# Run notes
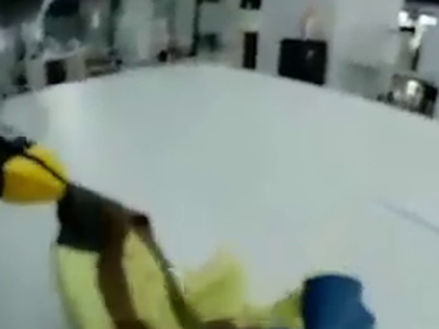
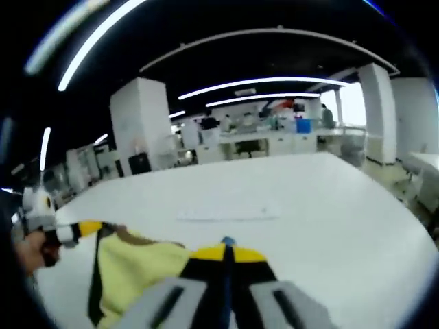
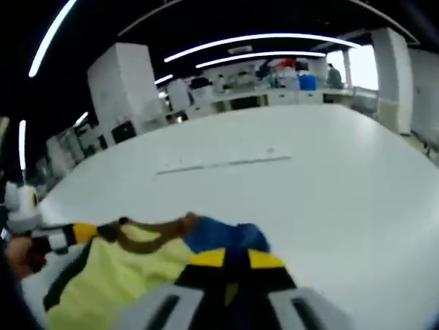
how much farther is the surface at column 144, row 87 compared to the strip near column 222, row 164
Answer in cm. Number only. 226
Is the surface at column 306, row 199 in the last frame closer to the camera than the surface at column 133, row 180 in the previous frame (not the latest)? yes
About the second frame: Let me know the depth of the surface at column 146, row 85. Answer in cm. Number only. 226
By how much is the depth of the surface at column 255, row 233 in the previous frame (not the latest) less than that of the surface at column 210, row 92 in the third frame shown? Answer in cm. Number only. 186
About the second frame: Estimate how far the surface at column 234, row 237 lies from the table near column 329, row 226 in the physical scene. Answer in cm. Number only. 21
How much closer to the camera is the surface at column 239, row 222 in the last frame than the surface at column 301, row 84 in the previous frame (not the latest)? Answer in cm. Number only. 434
